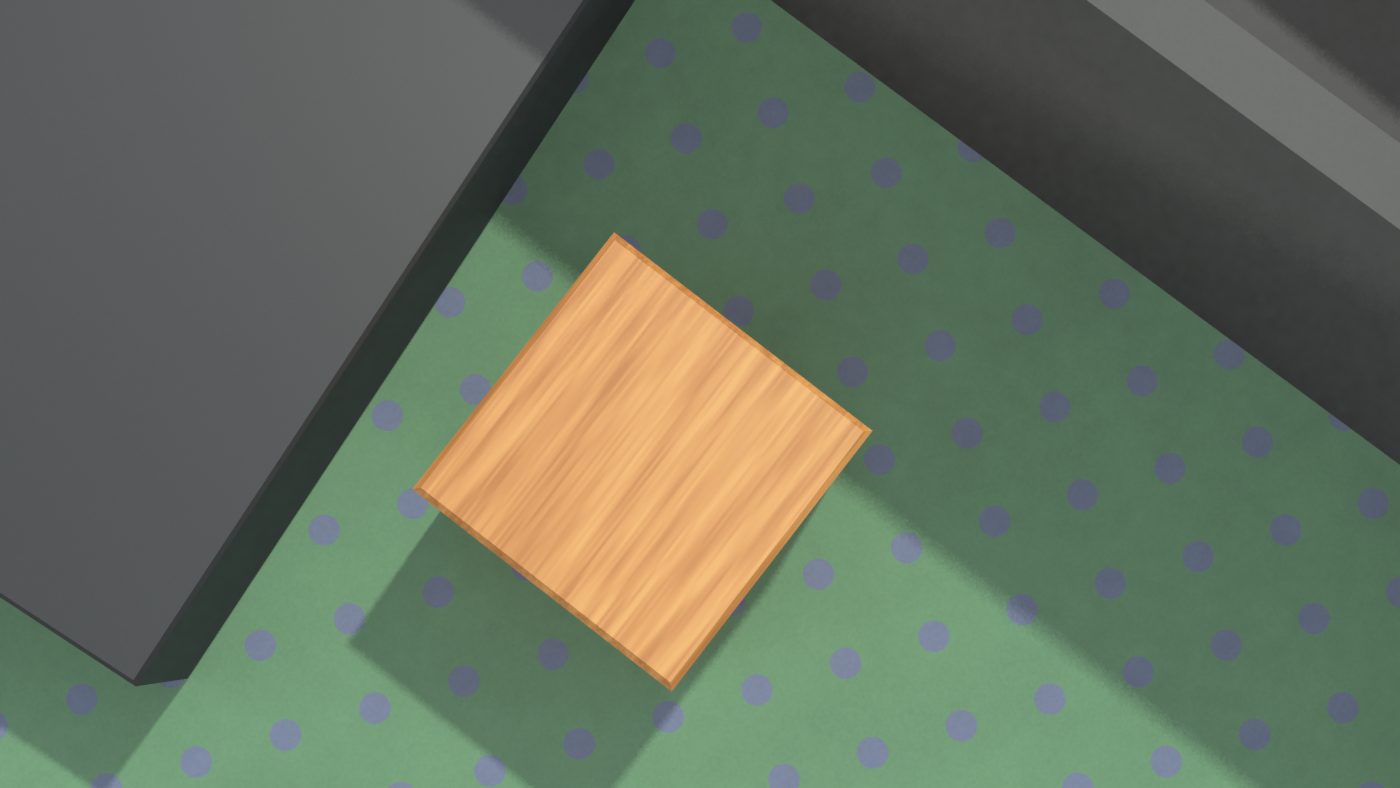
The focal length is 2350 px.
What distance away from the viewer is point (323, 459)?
44.2 cm

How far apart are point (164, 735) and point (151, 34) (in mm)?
132

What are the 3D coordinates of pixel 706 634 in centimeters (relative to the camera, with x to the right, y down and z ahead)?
(0.1, 4.0, 39.4)

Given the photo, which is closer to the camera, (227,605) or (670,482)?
(670,482)

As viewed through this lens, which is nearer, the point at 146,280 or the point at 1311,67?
the point at 146,280

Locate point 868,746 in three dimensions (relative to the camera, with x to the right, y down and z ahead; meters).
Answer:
(0.032, 0.067, 0.447)

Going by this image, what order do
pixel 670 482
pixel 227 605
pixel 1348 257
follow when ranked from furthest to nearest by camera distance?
pixel 227 605
pixel 670 482
pixel 1348 257

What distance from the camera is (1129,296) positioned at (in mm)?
455

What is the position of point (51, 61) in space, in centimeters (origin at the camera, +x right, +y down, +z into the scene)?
(-11.4, -5.9, 41.4)

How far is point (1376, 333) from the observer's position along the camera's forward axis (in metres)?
0.387

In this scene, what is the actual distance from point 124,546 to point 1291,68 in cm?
21.0

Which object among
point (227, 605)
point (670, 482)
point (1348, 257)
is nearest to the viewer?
point (1348, 257)

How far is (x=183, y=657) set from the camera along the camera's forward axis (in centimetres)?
43.0

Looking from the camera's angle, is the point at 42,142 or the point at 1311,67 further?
the point at 1311,67

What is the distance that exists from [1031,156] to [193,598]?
0.170 meters

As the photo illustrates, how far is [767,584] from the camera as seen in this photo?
0.450 metres

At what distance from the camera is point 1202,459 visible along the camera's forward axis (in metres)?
0.452

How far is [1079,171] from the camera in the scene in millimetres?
420

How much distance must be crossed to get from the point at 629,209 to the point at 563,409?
0.071 meters

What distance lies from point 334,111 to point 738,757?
143 mm

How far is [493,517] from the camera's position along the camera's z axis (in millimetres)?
395

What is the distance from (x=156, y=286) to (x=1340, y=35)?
23.0 cm

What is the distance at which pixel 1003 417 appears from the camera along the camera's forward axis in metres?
0.453
